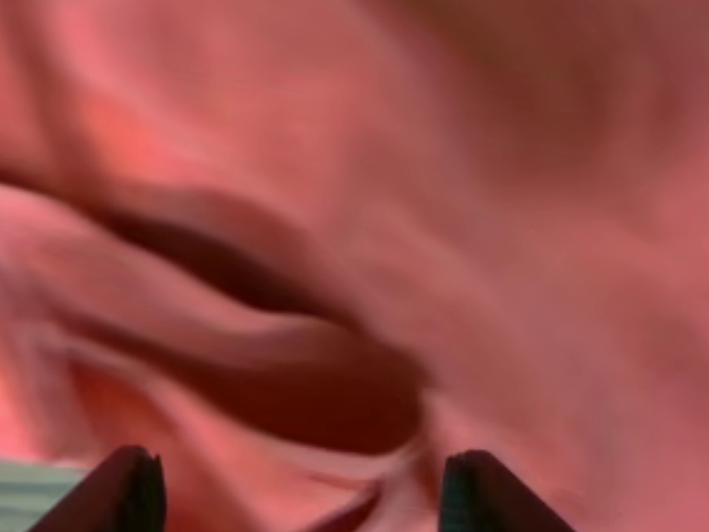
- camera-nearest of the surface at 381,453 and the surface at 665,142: surface at 665,142
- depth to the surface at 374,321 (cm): 20
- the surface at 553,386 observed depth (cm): 21
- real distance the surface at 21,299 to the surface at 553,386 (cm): 14
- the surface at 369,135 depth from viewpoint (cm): 19
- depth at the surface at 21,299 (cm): 20
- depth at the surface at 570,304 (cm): 20
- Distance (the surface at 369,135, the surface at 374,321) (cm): 5
